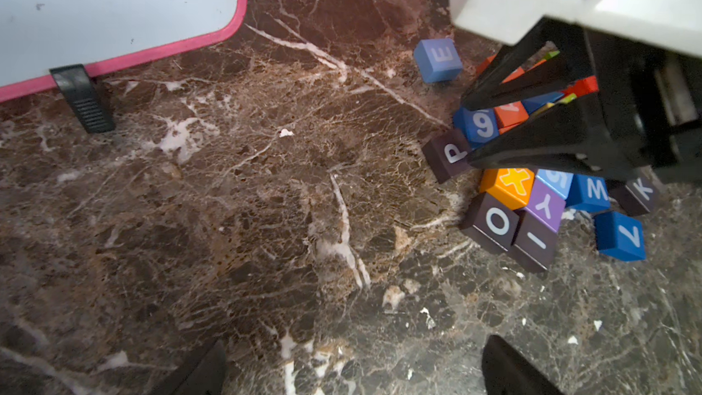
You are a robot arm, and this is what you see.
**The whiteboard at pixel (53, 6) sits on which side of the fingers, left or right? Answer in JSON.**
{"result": "left"}

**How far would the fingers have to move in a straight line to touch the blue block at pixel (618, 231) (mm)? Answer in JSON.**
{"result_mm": 246}

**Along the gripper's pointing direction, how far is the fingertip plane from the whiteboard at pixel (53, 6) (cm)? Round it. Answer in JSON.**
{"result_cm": 9}

